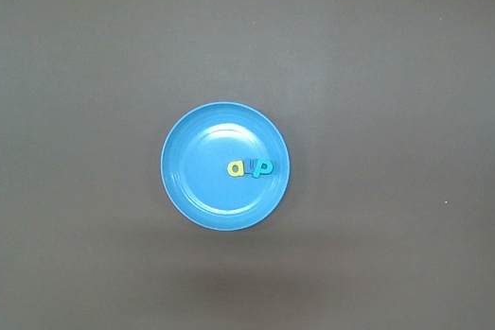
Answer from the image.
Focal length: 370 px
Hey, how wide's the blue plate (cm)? 20 centimeters
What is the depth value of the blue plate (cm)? 58 centimeters
